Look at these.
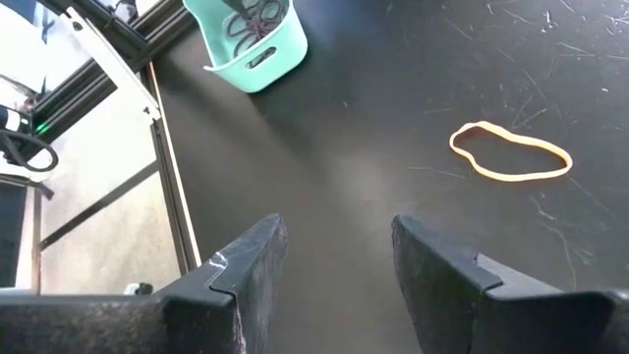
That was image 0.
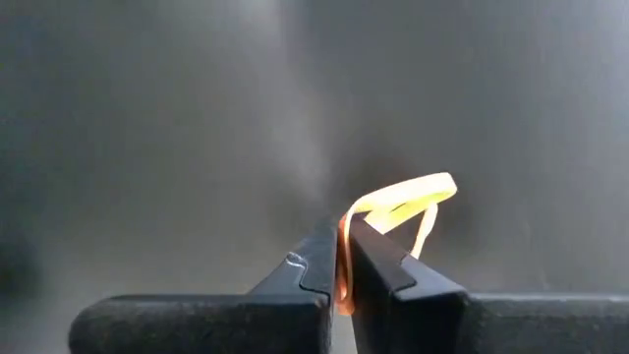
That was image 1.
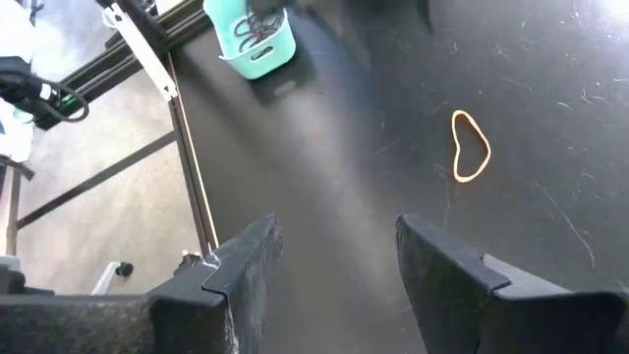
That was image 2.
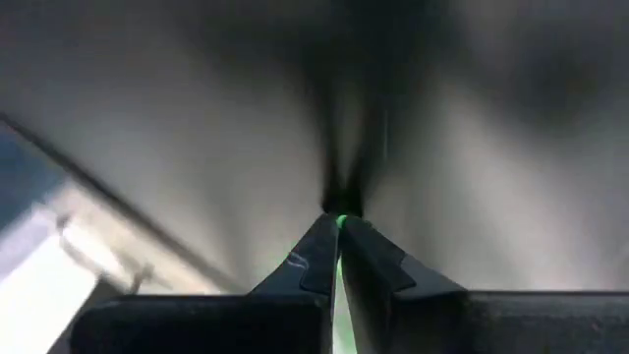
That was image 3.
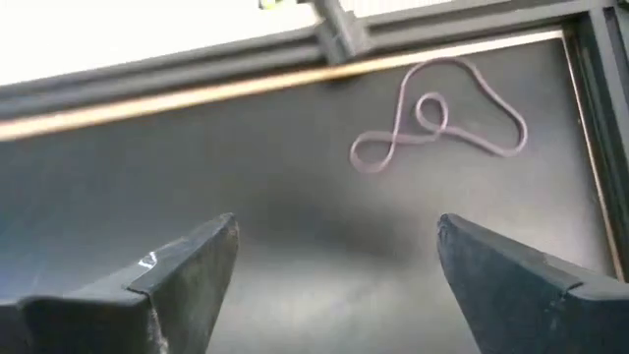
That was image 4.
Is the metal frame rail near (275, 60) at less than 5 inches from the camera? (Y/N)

N

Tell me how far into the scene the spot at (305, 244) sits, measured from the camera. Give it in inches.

It's about 7.6 inches away.

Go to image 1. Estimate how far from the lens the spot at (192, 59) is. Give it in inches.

Somewhere near 7.2 inches.

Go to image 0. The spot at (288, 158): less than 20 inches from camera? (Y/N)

Y

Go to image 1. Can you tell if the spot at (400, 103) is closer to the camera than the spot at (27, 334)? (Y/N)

Y

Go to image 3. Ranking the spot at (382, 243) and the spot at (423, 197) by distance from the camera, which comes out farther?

It would be the spot at (423, 197).

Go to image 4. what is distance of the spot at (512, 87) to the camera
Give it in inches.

I'd estimate 7.6 inches.

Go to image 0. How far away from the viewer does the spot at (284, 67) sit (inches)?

Around 12.7 inches.

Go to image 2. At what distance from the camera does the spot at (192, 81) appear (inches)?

Its depth is about 20.0 inches.

